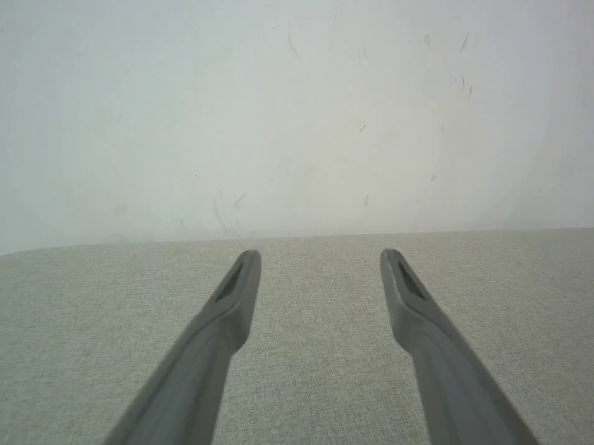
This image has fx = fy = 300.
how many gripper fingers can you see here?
There are two gripper fingers in view.
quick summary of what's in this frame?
Two grey gripper fingers reach in over an empty, grey-beige textured surface, with a marked-up pale wall behind it.
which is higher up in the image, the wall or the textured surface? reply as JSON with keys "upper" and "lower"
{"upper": "wall", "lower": "textured surface"}
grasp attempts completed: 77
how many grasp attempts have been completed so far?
77 grasp attempts have been completed.
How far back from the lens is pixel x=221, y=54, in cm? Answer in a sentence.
The scene depth at pixel x=221, y=54 is 40.9 cm.
